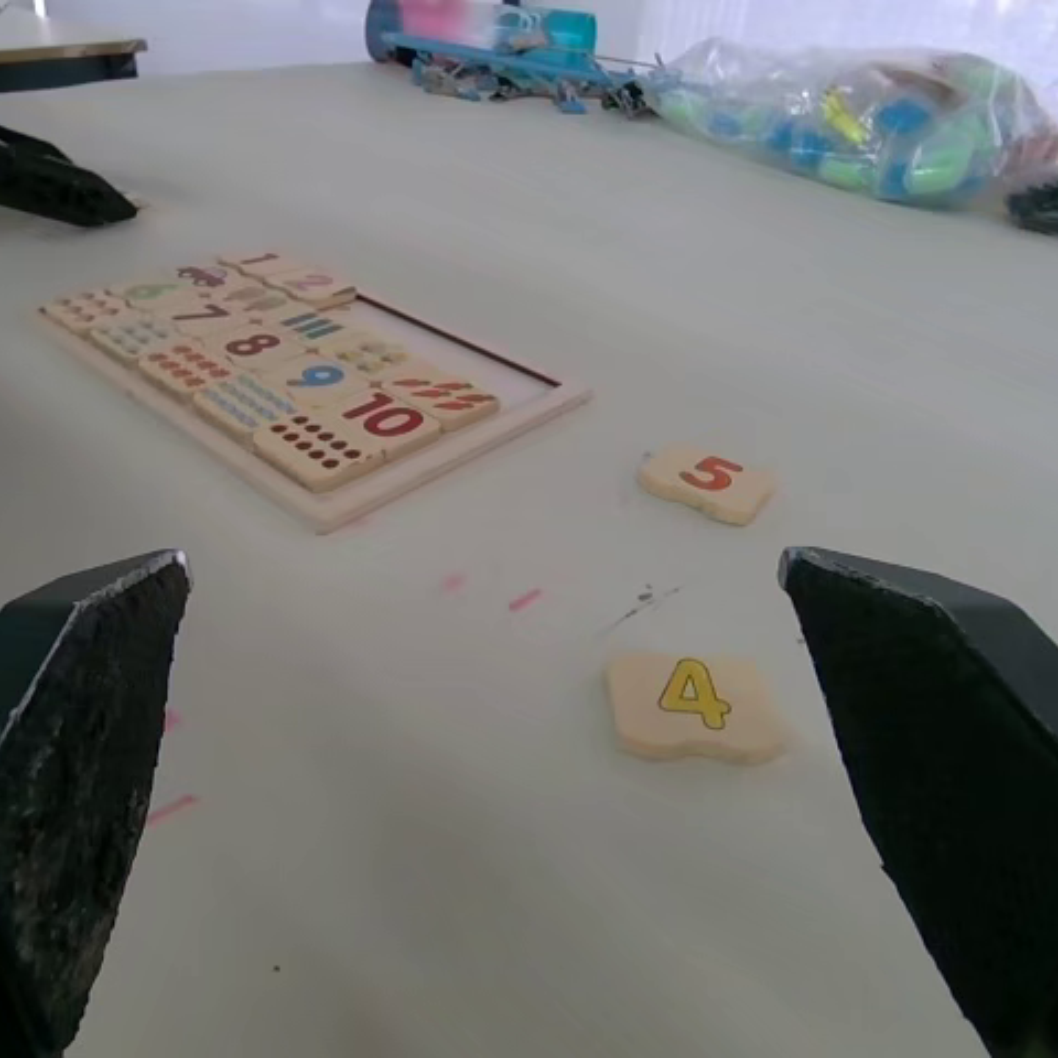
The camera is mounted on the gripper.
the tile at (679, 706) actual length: 1.5 inches
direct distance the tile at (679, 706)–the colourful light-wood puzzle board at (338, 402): 6.1 inches
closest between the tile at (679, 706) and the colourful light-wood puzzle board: the tile
